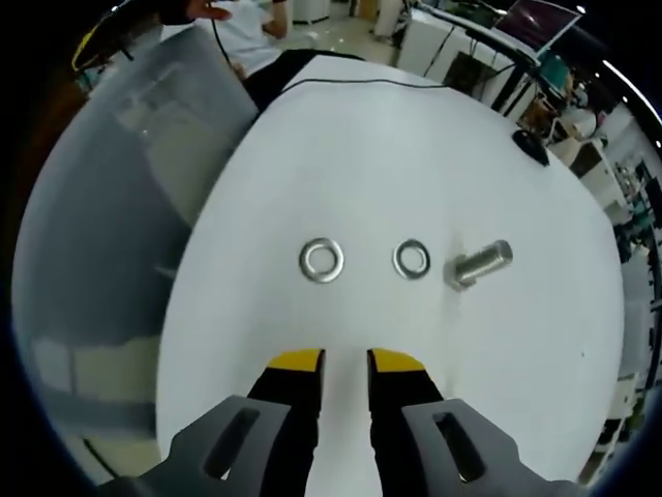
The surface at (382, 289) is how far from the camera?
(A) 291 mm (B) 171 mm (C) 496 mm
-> B
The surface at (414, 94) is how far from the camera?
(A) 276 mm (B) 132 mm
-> A
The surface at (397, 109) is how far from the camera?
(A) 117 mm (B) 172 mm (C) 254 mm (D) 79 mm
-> C
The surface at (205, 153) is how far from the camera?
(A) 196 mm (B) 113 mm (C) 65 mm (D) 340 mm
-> A
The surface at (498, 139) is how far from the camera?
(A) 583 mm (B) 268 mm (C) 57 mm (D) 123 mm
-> B
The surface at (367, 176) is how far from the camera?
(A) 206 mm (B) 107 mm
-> A
